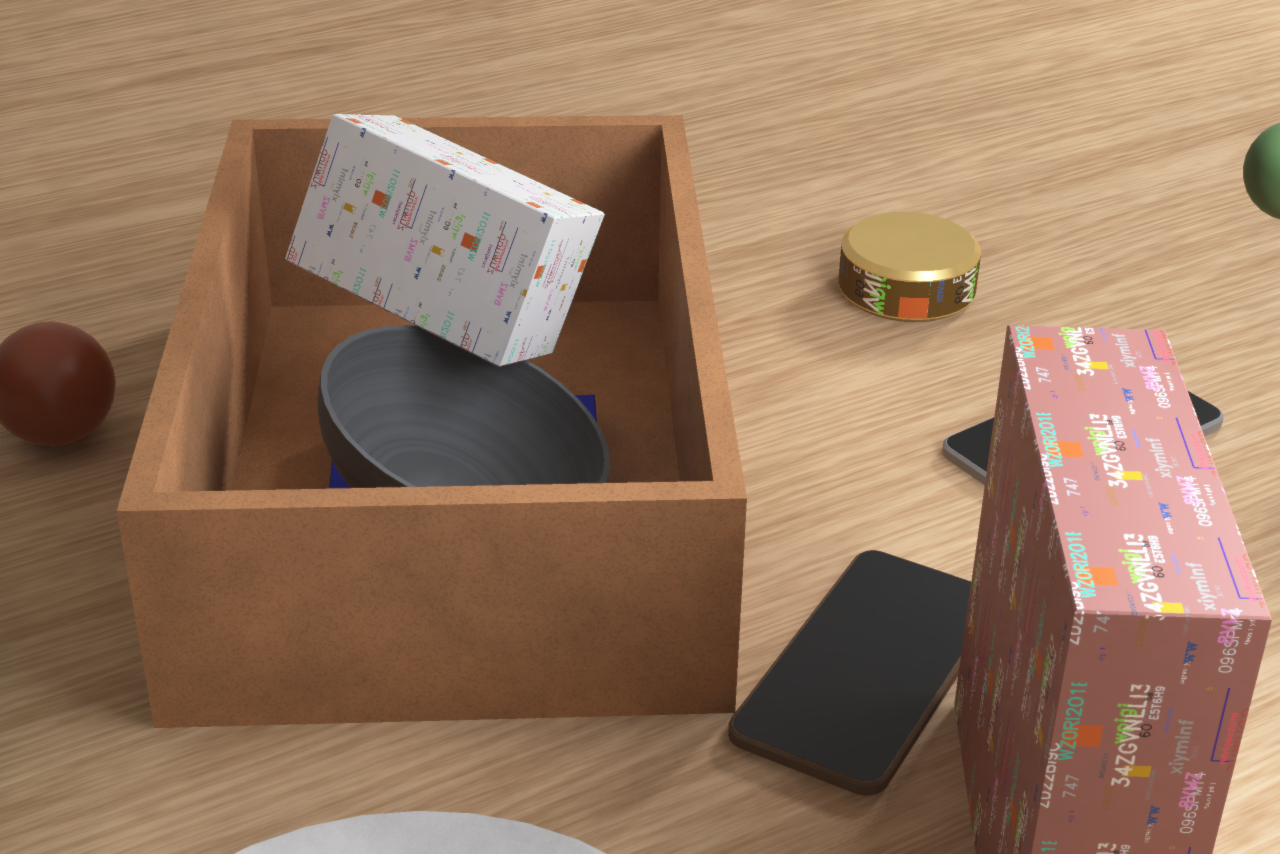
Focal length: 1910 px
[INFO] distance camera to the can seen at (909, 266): 113.8 cm
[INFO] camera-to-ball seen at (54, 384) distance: 99.0 cm
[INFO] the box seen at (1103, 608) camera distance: 60.9 cm
